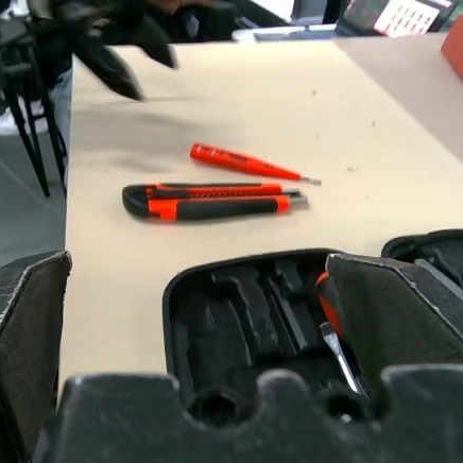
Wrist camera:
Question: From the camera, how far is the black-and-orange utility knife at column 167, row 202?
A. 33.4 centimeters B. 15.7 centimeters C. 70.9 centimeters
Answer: A

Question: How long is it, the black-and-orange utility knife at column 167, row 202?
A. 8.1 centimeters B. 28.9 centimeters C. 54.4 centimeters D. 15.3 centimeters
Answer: D

